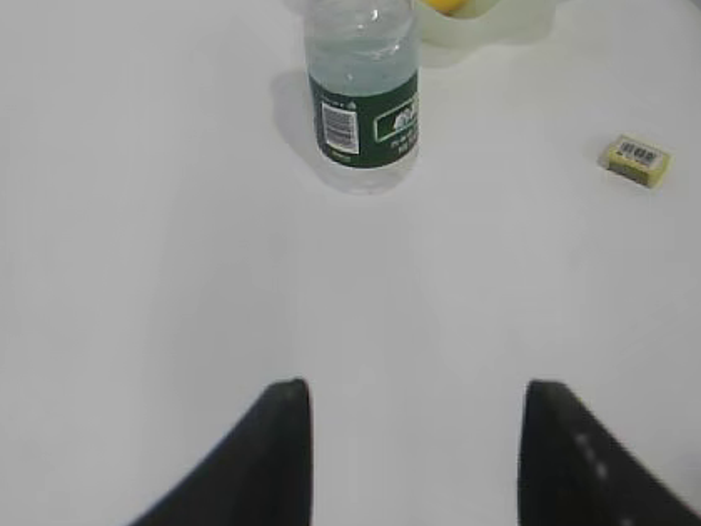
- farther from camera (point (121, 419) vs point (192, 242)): point (192, 242)
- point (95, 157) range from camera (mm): 507
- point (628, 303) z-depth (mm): 416
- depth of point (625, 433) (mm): 373
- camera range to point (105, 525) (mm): 366
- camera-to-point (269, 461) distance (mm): 94
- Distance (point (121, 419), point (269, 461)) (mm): 321
